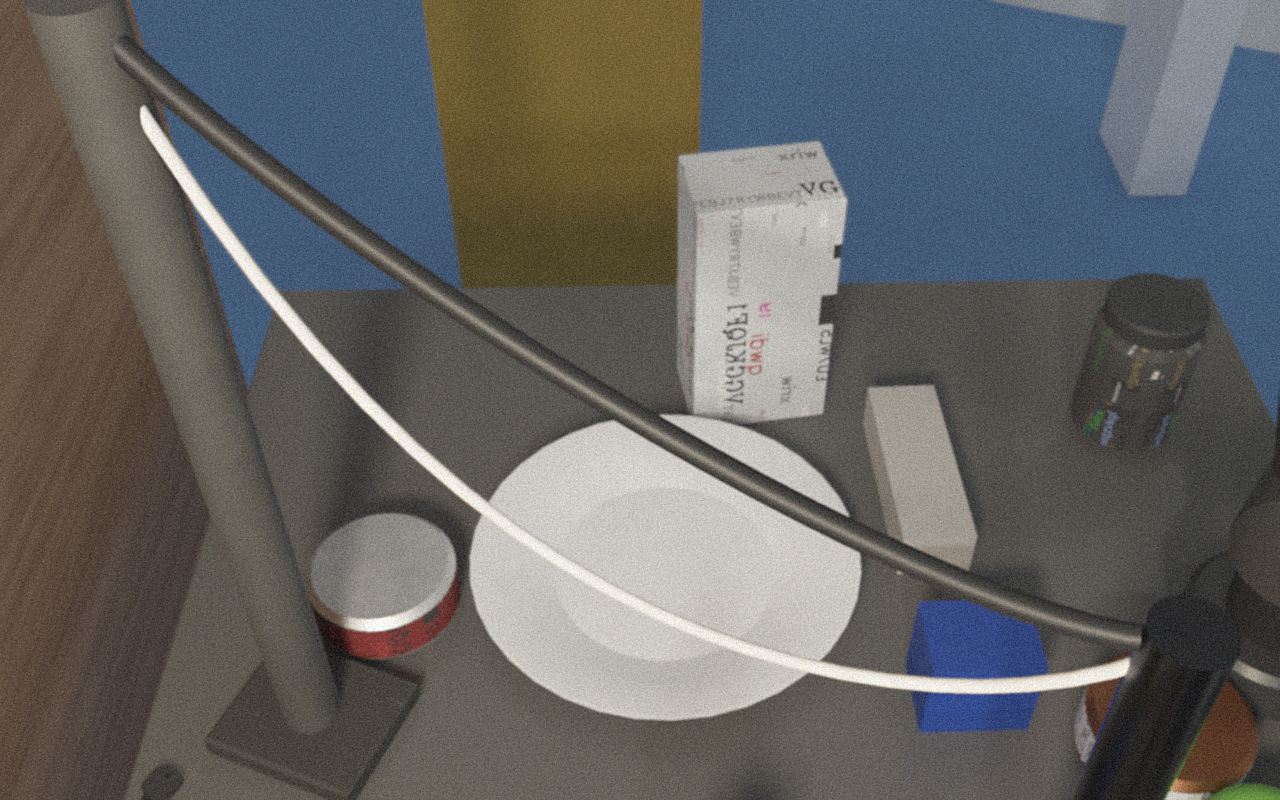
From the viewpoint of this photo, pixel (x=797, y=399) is 34.2 in away.
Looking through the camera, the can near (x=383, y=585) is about 29.1 in away.
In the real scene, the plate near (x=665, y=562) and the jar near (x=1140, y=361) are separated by 12.2 in, point to point.
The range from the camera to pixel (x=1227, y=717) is 26.4 in.
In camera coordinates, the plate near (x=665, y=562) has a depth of 31.0 in.
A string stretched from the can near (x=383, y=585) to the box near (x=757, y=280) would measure 11.1 in.
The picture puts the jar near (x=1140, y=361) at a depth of 31.3 in.
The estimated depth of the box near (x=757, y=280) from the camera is 31.2 in.
